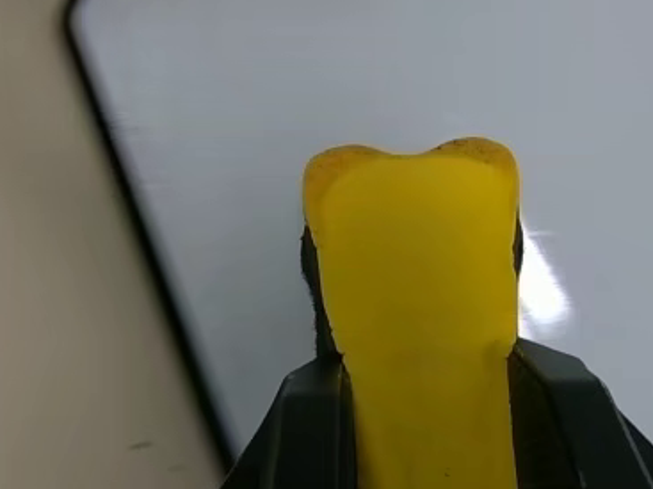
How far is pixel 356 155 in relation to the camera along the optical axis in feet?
0.33

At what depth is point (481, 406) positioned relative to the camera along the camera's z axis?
3.64 inches

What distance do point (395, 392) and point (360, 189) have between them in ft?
0.09

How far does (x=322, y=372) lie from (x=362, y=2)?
0.11 metres

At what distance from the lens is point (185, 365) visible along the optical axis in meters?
0.15

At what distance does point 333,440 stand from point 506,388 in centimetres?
3.2

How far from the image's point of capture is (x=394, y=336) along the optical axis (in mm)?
94

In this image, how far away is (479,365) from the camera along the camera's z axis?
0.09 meters

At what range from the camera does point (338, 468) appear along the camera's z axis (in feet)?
0.23

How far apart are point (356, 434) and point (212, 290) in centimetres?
6.9

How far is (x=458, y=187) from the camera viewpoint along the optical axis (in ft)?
0.32

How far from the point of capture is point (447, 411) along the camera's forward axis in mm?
92

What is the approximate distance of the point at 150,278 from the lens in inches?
6.22

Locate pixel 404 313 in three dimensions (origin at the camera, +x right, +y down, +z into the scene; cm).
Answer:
(1.1, 0.9, 9.4)

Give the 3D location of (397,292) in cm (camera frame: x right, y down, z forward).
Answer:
(1.0, 0.7, 9.5)

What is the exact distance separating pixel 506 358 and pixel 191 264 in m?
0.08

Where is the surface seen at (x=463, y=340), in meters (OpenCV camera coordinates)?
(0.019, 0.013, 0.093)
